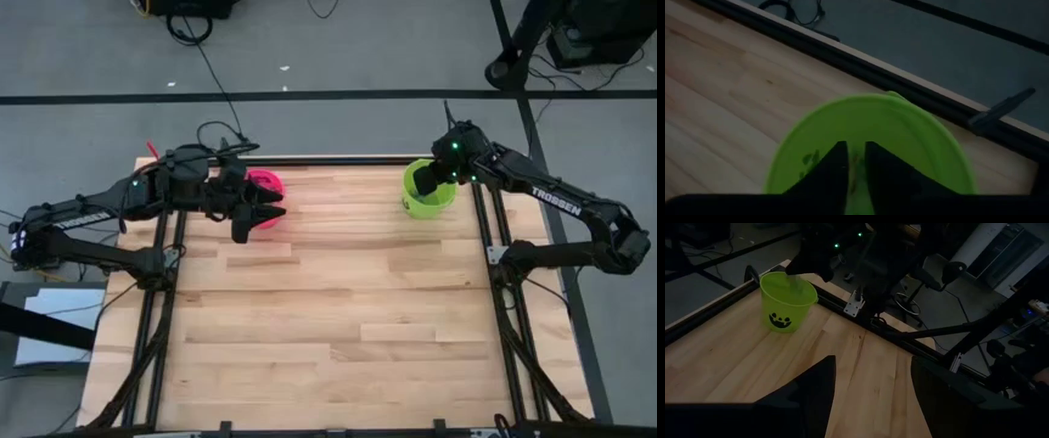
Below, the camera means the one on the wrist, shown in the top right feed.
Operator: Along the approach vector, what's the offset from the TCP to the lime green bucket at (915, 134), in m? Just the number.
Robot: 0.057
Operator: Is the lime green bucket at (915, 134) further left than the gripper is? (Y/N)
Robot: N
